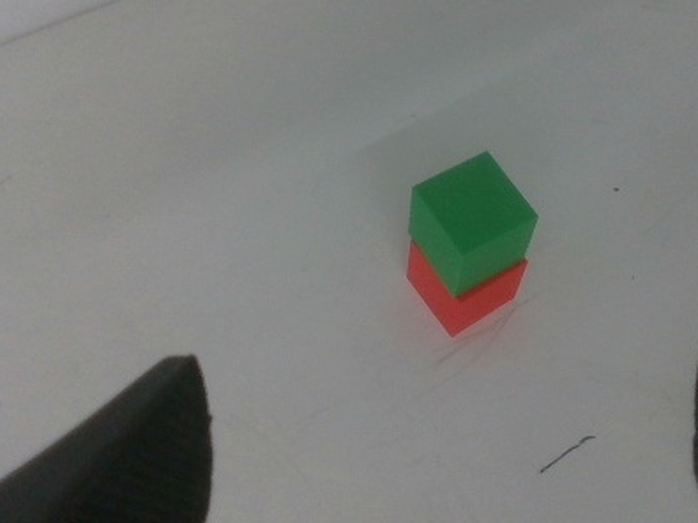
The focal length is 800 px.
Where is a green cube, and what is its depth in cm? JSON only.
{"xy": [474, 216], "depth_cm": 41.7}
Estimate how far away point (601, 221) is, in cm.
54.8
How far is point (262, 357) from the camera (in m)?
0.49
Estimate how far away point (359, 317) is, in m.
0.50
